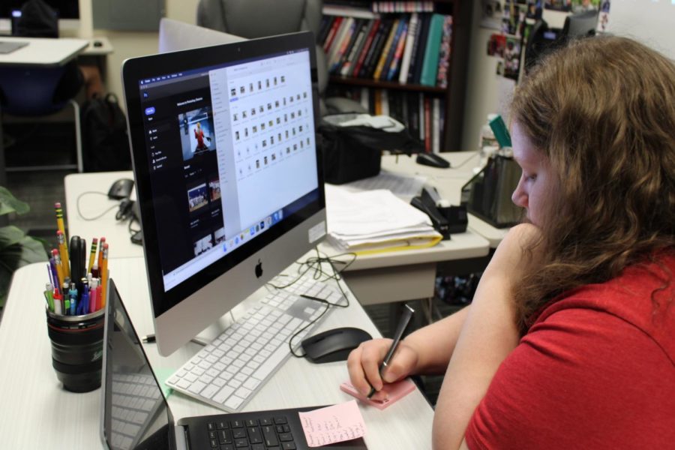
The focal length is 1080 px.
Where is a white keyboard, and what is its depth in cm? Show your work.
Position in the image: (253, 346)
Opposite edges: (192, 396), (333, 285)
Span in the image = sqrt((333 - 192)**2 + (396 - 285)**2) = 179 px
True span ~ 26.1 cm
Distance = focal length * true span / span in the image = 1080 * 26.1 / 179 = 157.5 cm
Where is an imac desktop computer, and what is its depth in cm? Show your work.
Position in the image: (223, 174)
Opposite edges: (185, 343), (244, 41)
Span in the image = sqrt((244 - 185)**2 + (343 - 41)**2) = 308 px
True span ~ 43.2 cm
Distance = focal length * true span / span in the image = 1080 * 43.2 / 308 = 151.5 cm
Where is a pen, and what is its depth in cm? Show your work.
Position in the image: (395, 341)
Opposite edges: (369, 397), (410, 307)
Span in the image = sqrt((410 - 369)**2 + (397 - 307)**2) = 99 px
True span ~ 14.0 cm
Distance = focal length * true span / span in the image = 1080 * 14.0 / 99 = 152.7 cm
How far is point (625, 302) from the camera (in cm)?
119.9
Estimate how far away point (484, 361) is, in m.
1.38
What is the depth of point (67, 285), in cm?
143.8
